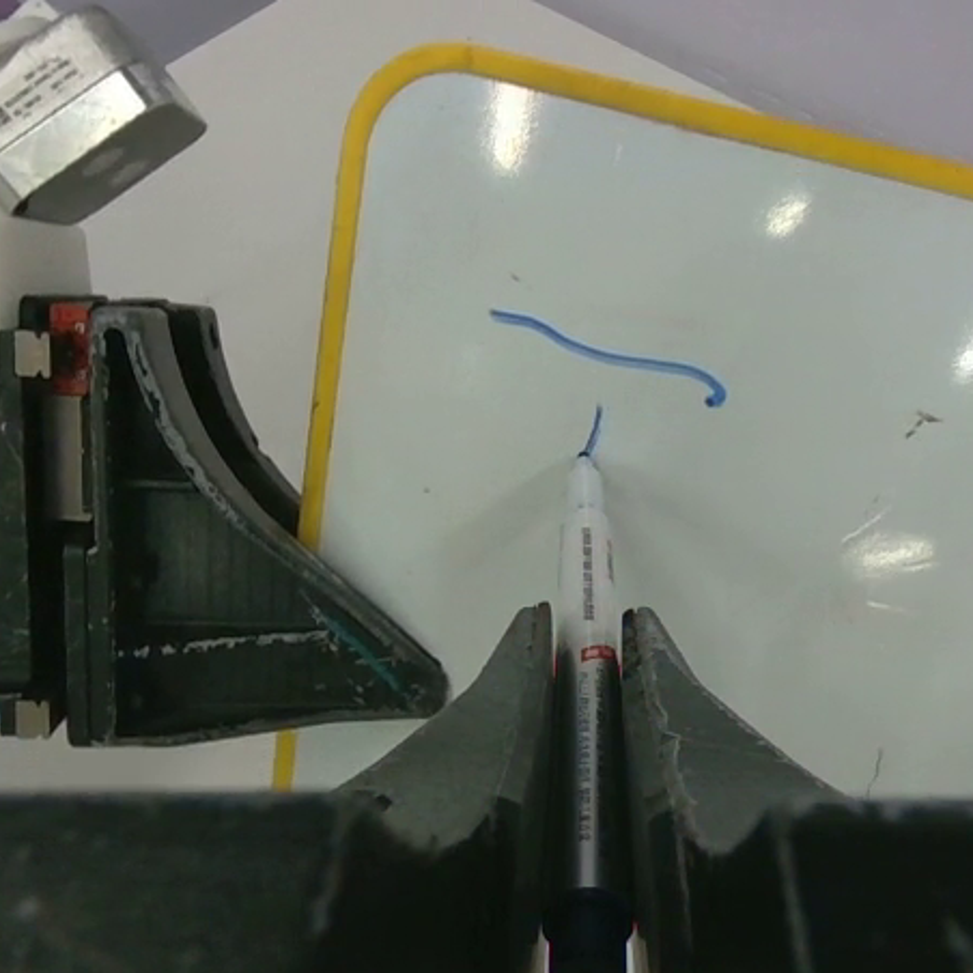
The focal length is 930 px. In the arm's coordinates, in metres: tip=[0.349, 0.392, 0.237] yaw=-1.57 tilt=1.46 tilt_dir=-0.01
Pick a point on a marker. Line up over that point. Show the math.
Marker: pixel (588, 913)
Spot straight below the gripper: (590, 624)
Gap right in the image ~ -0.002 m
Gap up in the image ~ -0.049 m
Image right, in the arm's axes = (cos(yaw), sin(yaw)) = (cos(-1.57), sin(-1.57)) = (0.001, -1.000)
Image up, in the arm's axes = (-sin(yaw), cos(yaw)) = (1.000, 0.001)
Move = gap right * image right + gap up * image up = -0.002 * (0.001, -1.000) + (-0.049) * (1.000, 0.001) = (-0.049, 0.002) m
Goal = tip + move = (0.349, 0.392) + (-0.049, 0.002) = (0.300, 0.394) m
Distance to move = sqrt((-0.049)**2 + 0.002**2) = 0.049 m
Lined up before moving (within 0.02 m)? 0.049 >= 0.02, so no
